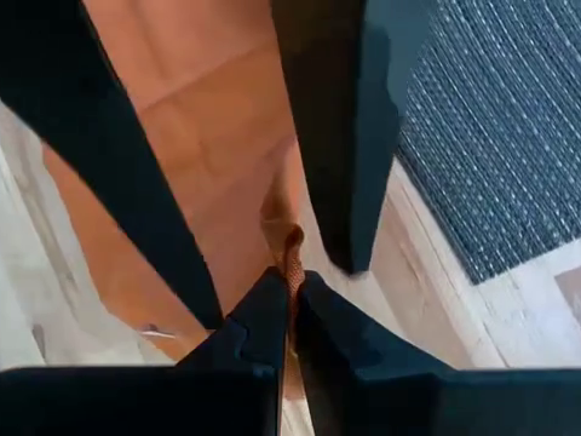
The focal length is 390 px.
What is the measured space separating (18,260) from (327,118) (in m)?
0.321

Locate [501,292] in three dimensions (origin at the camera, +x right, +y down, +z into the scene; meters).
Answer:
(0.121, 0.043, 0.238)

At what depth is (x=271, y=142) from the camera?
0.264 metres

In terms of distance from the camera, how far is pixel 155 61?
0.891 feet

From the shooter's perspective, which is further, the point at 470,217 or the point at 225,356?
the point at 470,217

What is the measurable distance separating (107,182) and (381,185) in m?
0.053

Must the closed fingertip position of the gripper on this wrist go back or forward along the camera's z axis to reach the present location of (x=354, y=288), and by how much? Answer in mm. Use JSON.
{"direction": "forward", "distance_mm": 143}

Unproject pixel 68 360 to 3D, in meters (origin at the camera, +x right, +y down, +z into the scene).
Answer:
(-0.176, 0.113, 0.293)

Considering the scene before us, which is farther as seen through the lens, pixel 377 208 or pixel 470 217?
pixel 470 217

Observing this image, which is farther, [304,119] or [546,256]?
[546,256]

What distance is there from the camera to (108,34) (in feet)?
0.902

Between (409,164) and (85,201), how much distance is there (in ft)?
0.758

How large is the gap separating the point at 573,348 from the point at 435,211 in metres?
0.106

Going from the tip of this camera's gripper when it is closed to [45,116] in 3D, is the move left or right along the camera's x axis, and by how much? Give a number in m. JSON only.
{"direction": "left", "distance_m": 0.036}

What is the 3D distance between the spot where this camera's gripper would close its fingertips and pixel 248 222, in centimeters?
15.9

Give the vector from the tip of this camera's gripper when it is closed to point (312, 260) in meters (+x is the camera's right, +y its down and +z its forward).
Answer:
(0.014, 0.009, 0.147)

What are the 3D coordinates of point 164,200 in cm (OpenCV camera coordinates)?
(-2.2, -0.3, 6.7)

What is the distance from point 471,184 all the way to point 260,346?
0.686 feet

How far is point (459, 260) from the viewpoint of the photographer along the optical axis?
241mm

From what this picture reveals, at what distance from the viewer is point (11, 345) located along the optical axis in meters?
0.302

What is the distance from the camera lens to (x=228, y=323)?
7.2 centimetres

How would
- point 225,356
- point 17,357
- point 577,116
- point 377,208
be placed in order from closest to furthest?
point 225,356
point 377,208
point 577,116
point 17,357

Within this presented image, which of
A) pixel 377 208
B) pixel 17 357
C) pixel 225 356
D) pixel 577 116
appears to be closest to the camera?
pixel 225 356

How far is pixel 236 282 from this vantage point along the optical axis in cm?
26.7

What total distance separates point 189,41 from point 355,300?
0.683ft

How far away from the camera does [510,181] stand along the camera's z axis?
0.234 meters

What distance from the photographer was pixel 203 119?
0.885 feet
